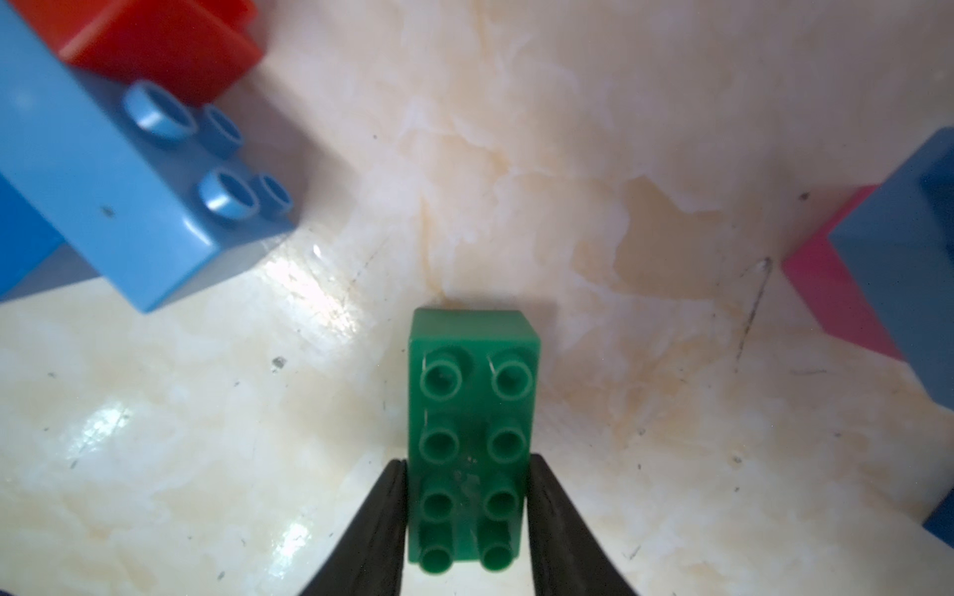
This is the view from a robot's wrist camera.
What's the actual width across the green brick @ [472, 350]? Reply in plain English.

The green brick @ [472, 350] has a width of 30 millimeters.

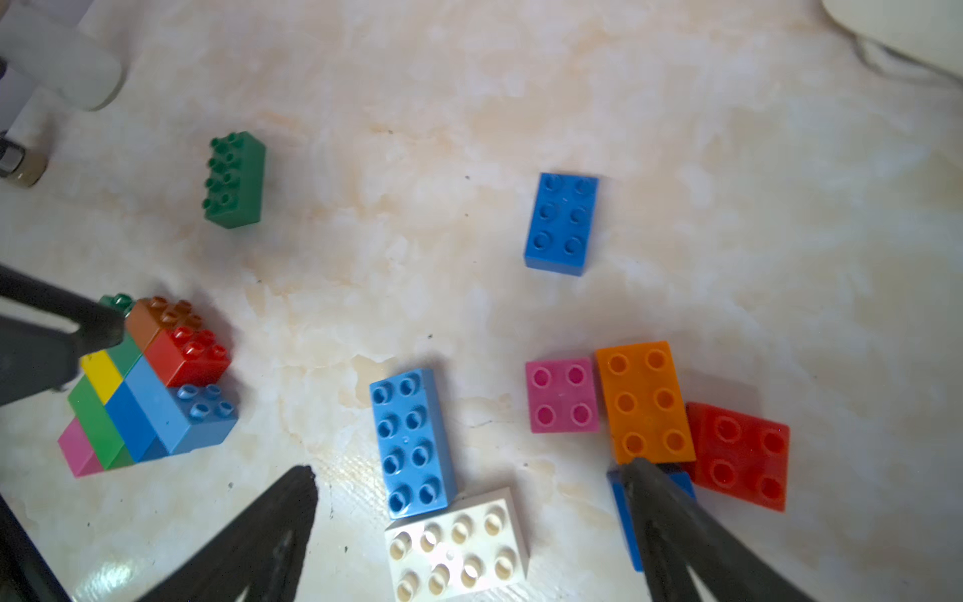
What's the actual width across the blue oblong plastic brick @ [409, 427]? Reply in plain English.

The blue oblong plastic brick @ [409, 427] has a width of 36 millimeters.

